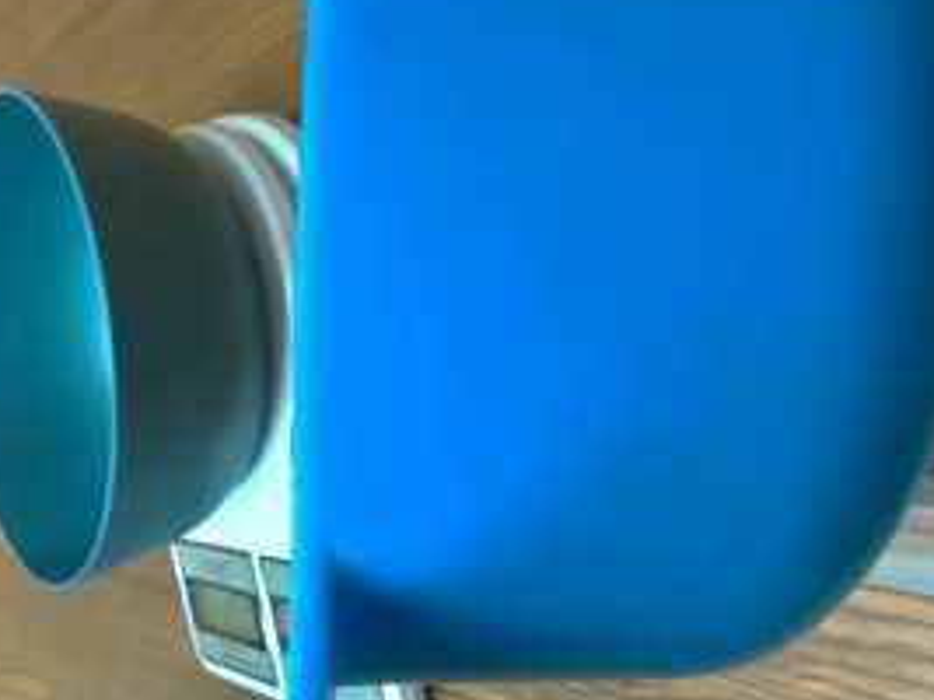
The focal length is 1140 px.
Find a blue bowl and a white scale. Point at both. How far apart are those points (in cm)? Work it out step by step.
Blue bowl: at (106, 292), depth: about 30.9 cm
White scale: at (232, 558), depth: about 44.8 cm
Difference across the image: about 8.7 cm
Depth difference = 44.8 - 30.9 = 13.9 cm
Distance = sqrt(difference across the image^2 + depth difference^2) = sqrt(8.7^2 + 13.9^2) = 16.4 cm
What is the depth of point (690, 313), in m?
0.082
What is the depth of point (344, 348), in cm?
8.1
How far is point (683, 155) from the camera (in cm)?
8.1
